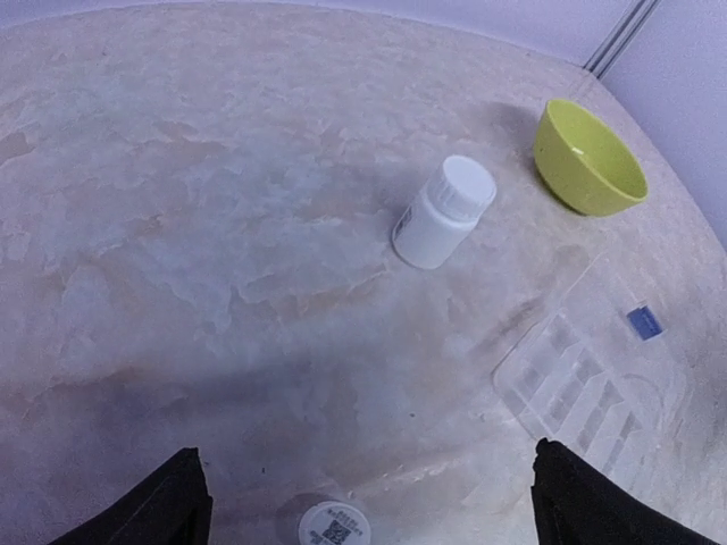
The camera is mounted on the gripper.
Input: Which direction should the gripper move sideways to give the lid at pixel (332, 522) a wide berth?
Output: Right.
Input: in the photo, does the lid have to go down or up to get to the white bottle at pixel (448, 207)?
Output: Up.
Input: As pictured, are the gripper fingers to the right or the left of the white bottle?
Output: Left.
